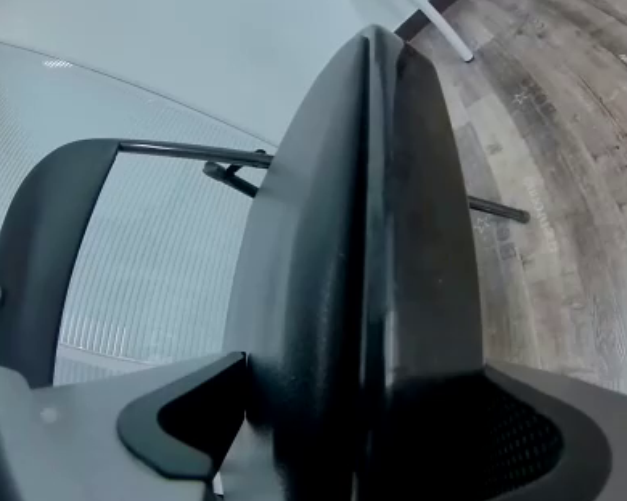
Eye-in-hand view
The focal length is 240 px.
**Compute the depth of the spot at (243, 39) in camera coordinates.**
Close to 90.0 centimeters.

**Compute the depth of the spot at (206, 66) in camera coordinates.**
Close to 101.4 centimeters.

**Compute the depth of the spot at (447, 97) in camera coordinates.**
Close to 57.0 centimeters.

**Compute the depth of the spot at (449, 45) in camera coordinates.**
Close to 59.6 centimeters.

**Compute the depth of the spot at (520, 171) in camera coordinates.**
Close to 36.6 centimeters.

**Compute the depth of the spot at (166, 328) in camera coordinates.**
Close to 75.1 centimeters.

